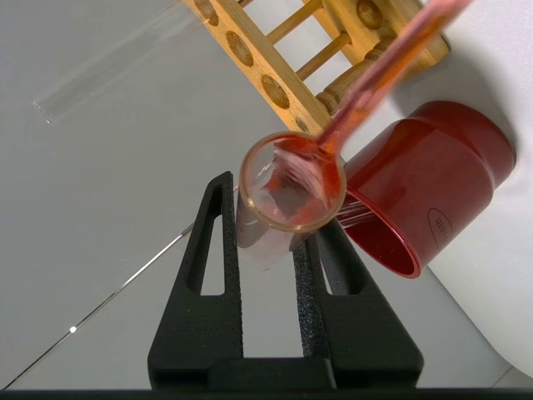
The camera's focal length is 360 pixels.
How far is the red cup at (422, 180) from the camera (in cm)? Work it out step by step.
Actual size ≈ 7.3 cm
Opposite edges: (377, 136), (467, 224)
Size in the image = sqrt((467 - 377)^2 + (224 - 136)^2) = 126 px
Distance = focal length * actual size / size in the image = 360 * 7.3 / 126 = 20.9 cm
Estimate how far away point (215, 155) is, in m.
0.399
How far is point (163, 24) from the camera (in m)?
0.387
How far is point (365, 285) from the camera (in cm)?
8.3
